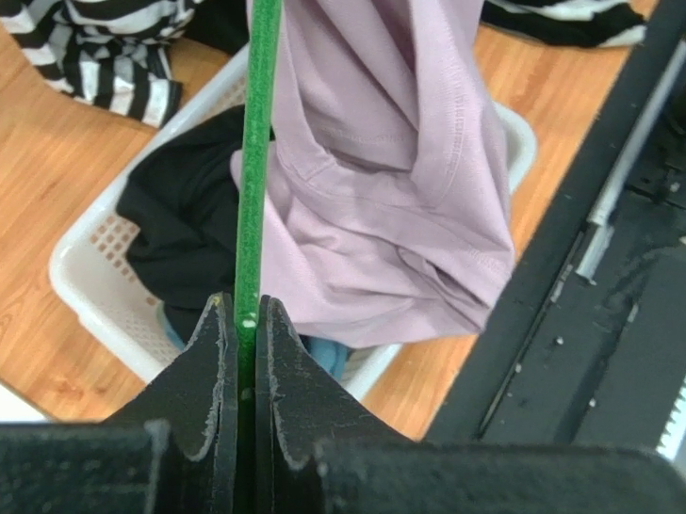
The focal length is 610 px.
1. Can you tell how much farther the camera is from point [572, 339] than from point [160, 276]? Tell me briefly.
My estimate is 97 millimeters.
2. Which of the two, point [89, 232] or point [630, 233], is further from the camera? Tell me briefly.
I think point [630, 233].
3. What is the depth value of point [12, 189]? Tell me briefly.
It's about 609 millimeters away.
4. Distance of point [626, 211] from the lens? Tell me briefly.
Depth: 606 millimeters.
